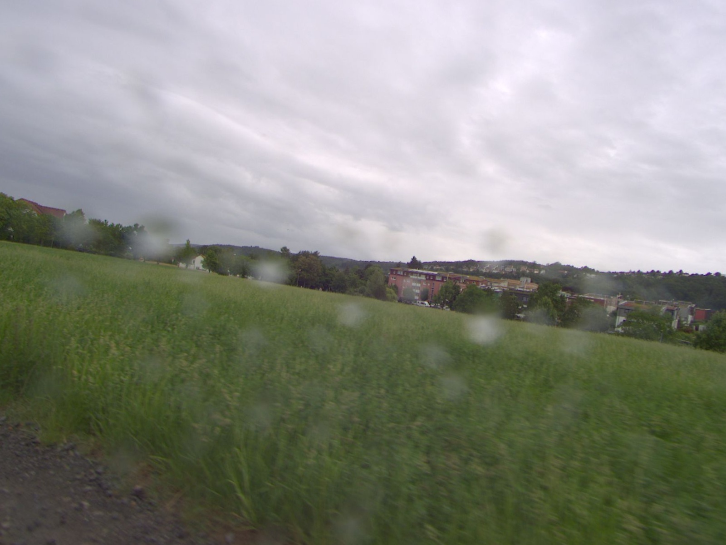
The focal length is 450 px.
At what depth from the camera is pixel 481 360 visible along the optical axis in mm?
7735

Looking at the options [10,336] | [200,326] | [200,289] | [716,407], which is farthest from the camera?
[200,289]

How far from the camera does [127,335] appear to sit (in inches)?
235

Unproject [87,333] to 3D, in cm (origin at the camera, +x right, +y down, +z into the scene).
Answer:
(-387, 83, 635)

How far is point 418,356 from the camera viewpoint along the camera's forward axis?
739 cm

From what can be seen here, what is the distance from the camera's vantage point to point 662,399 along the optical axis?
5.96 meters

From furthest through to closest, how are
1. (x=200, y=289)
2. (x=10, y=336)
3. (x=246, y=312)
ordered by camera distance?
(x=200, y=289) → (x=246, y=312) → (x=10, y=336)

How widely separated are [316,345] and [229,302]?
5564 millimetres

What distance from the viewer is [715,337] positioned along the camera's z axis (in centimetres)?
7002

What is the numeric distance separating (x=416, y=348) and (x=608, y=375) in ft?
11.0

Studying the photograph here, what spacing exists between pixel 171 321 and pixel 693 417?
7288mm

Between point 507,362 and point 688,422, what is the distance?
311 cm

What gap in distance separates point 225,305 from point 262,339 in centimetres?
568

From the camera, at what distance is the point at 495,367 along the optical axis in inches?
294

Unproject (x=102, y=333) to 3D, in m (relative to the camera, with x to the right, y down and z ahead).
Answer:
(-3.50, 0.79, 6.08)

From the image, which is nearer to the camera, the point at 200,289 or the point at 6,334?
the point at 6,334

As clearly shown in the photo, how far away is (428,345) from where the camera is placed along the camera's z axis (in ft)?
29.0

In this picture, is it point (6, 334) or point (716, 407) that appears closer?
point (6, 334)

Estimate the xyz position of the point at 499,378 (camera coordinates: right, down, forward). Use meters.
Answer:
(2.12, 1.57, 6.84)

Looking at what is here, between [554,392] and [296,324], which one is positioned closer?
[554,392]

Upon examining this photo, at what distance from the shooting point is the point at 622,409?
5.54m

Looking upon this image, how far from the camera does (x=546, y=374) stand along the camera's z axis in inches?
265

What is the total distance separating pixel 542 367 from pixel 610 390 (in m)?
1.43
